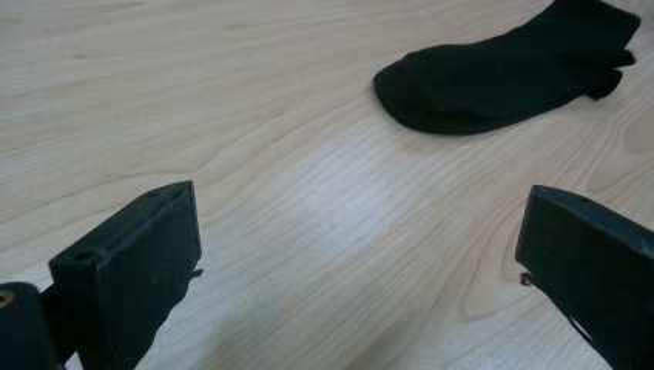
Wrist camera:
Seen from the camera, the sock near (506, 73) lies at a depth of 223 mm.
Point (312, 355) appears at a camera distance of 111 mm.
As far as I can tell, point (138, 110) is 170 mm from the camera.
Between point (167, 326) and point (111, 182), the one that comes first in depth is point (167, 326).
The sock near (506, 73) lies at a distance from point (269, 326) of about 216 mm.
Taking depth into account, point (111, 182) and point (312, 355) are 109 mm apart.
Measured from the camera, point (269, 326) is 115 mm away.
